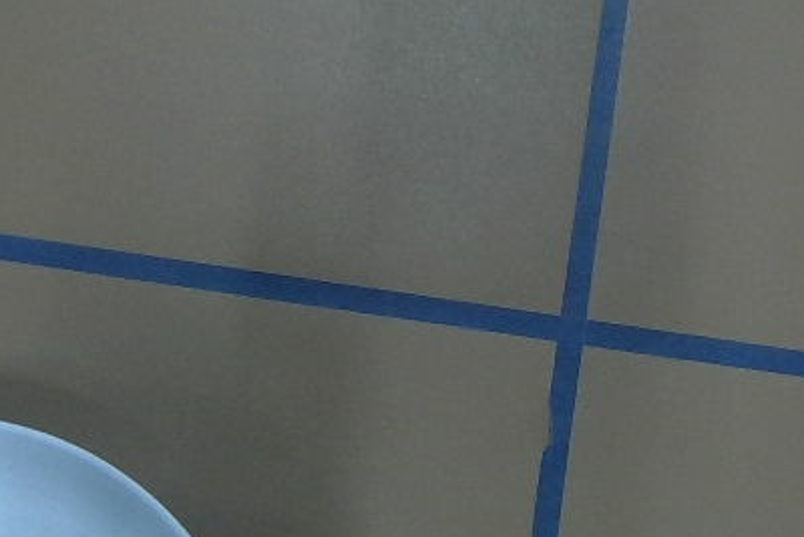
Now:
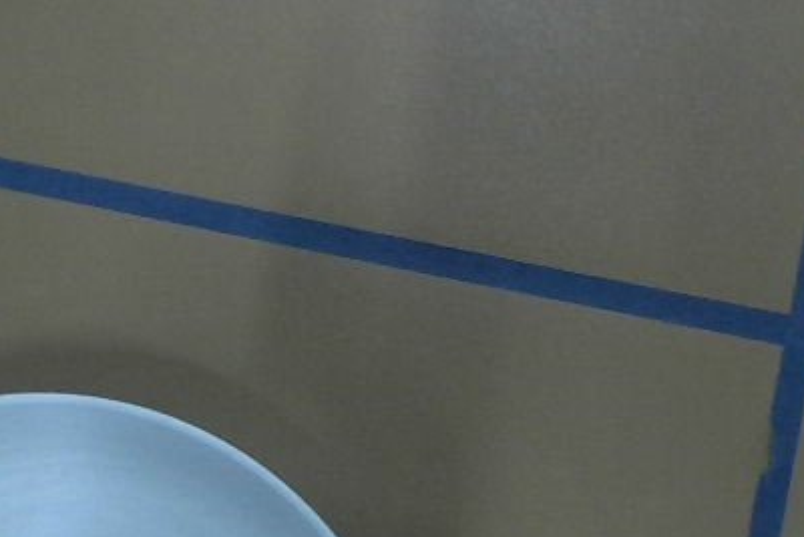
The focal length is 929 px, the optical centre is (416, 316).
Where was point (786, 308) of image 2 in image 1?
[558, 311]
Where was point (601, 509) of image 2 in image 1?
[415, 488]
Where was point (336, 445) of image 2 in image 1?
[186, 448]
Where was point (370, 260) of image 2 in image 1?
[209, 288]
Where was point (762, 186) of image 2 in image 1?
[533, 211]
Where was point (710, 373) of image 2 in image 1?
[499, 368]
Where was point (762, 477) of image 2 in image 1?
[546, 452]
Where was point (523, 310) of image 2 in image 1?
[341, 324]
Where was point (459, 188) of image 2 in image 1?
[282, 223]
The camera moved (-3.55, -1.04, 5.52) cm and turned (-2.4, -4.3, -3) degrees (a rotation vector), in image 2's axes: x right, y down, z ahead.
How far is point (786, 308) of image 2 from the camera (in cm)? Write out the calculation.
Same point in image 1: (558, 311)
Lens distortion: small
With the camera's turn undone = (558, 311) rotated by (2.4, 4.3, 3) degrees = (632, 281)
Parallax in x = 632 - 786 = -154 px
Pixels from centre = 632 - 416 = 216 px
Depth = (focal length · move right - pixels from centre · move ahead) / parallax = (929 · (-3.55) - 216 · 5.52) / (-154) = (-3297.95 - 1192.32) / (-154) = -4490.27 / (-154) = 29.2 cm
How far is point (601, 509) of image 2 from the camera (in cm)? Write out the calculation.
Same point in image 1: (415, 488)
Lens distortion: small
With the camera's turn undone = (415, 488) rotated by (2.4, 4.3, 3) degrees = (477, 450)
Parallax in x = 477 - 601 = -124 px
Pixels from centre = 477 - 416 = 61 px
Depth = (focal length · move right - pixels from centre · move ahead) / parallax = (929 · (-3.55) - 61 · 5.52) / (-124) = (-3297.95 - 336.72) / (-124) = -3634.67 / (-124) = 29.3 cm
